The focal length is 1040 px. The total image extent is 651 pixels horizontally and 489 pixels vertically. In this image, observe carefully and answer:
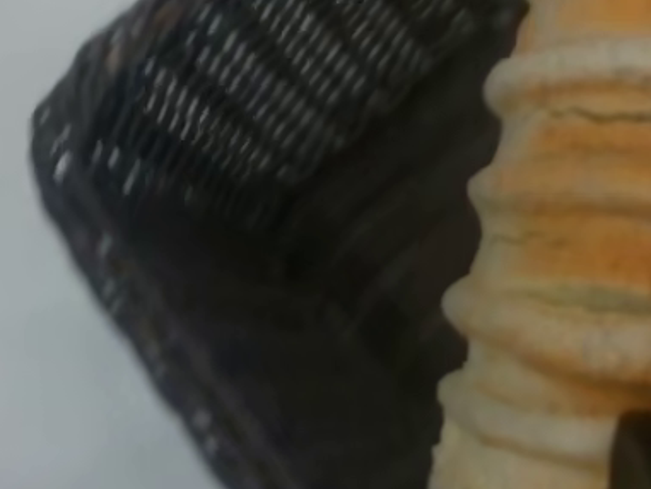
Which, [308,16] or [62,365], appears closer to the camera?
[308,16]

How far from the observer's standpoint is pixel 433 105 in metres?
0.365

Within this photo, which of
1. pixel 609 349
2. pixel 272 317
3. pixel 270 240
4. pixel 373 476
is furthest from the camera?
pixel 270 240

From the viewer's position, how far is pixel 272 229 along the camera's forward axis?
0.362 m

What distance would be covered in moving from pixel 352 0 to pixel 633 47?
0.208 m

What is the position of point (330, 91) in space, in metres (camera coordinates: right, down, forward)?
(0.002, -0.052, 0.350)

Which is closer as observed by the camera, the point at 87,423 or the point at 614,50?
the point at 614,50

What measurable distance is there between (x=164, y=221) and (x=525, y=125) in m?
0.185

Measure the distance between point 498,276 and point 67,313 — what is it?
271mm

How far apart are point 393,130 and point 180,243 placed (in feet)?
0.317

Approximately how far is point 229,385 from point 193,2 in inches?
4.52

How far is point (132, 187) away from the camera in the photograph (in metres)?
0.307

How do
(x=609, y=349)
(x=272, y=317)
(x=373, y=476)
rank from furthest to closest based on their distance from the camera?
(x=272, y=317)
(x=373, y=476)
(x=609, y=349)

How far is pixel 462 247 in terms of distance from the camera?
0.343 meters

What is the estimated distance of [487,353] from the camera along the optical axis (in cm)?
14.1

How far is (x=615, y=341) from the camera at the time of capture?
0.417 feet

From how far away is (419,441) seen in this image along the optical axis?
0.320m

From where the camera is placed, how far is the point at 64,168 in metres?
0.284

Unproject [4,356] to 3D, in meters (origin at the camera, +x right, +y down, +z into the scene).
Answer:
(-0.119, 0.041, 0.383)

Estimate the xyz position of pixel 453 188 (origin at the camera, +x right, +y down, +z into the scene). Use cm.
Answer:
(4.3, -1.9, 35.1)

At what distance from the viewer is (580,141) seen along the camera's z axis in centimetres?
13.5

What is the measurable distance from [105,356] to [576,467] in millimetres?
266

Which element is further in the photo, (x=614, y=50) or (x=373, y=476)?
(x=373, y=476)
